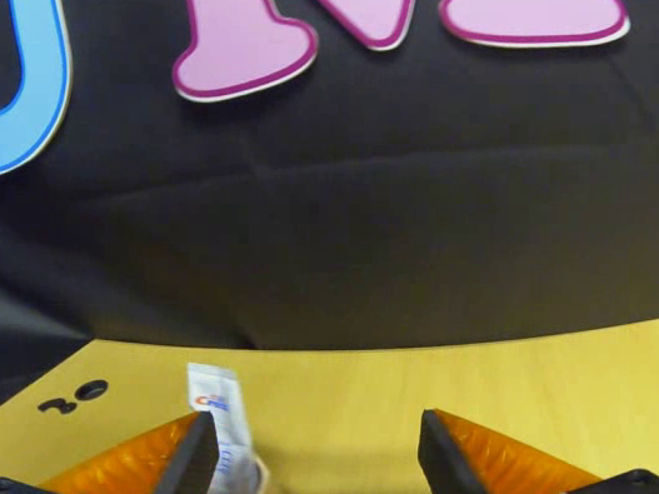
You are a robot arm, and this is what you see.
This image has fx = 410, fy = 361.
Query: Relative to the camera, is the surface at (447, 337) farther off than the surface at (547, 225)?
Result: yes
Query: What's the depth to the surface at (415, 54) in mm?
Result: The distance between the lens and the surface at (415, 54) is 257 mm.
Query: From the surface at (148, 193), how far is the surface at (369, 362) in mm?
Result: The actual distance between the surface at (148, 193) and the surface at (369, 362) is close to 308 mm.
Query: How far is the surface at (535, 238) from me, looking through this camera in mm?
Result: The z-distance from the camera to the surface at (535, 238) is 326 mm.
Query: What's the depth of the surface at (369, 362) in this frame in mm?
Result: The image puts the surface at (369, 362) at a depth of 429 mm.
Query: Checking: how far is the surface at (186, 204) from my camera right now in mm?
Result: The surface at (186, 204) appears at a camera distance of 362 mm.
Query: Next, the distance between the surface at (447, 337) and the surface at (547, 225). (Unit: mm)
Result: Between the surface at (447, 337) and the surface at (547, 225), the distance is 175 mm.
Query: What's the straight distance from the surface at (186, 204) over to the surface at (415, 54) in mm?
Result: Between the surface at (186, 204) and the surface at (415, 54), the distance is 251 mm.
